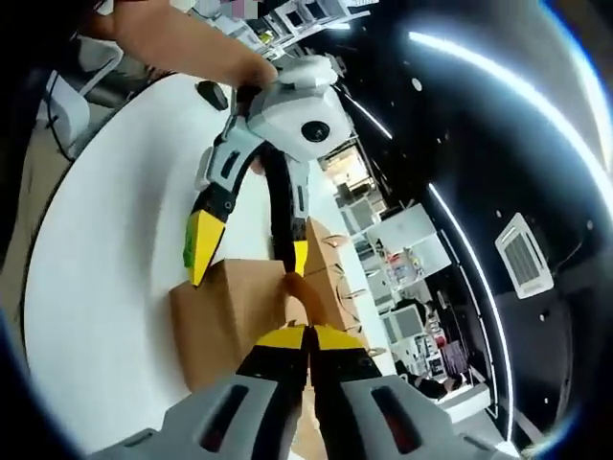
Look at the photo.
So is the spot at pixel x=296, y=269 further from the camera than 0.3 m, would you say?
no
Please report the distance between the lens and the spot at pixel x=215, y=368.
0.11 m
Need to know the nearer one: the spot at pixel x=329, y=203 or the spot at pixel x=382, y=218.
the spot at pixel x=329, y=203
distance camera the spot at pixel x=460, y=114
1.73 m
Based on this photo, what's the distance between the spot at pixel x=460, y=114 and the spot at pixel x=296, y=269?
2.94 m
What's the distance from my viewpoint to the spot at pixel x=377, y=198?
4.85 m
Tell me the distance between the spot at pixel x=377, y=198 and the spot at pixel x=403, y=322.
3.35 m
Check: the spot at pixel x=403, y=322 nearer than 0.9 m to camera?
no
